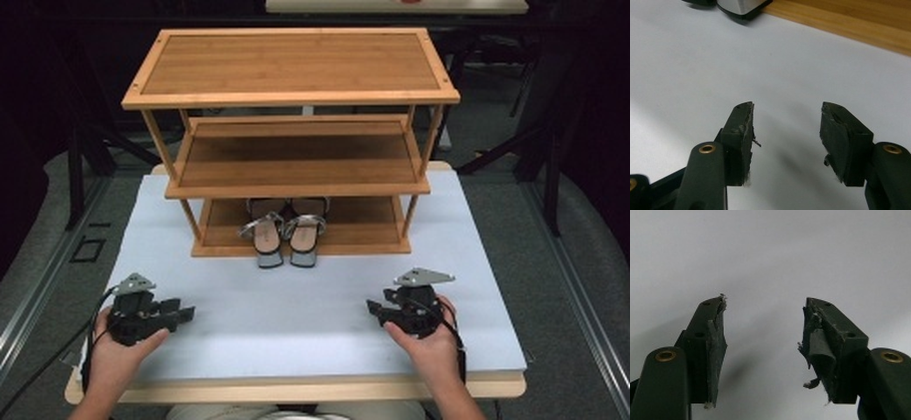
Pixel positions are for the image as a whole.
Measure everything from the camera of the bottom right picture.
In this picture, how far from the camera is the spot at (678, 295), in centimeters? I'd say 14.2 centimeters.
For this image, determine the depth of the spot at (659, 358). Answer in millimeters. I'd estimate 66 millimeters.
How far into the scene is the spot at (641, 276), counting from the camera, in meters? Its depth is about 0.139 meters.
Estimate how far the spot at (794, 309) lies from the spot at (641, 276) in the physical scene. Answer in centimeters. 10.0 centimeters
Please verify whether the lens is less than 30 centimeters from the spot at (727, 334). yes
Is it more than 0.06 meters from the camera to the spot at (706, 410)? yes
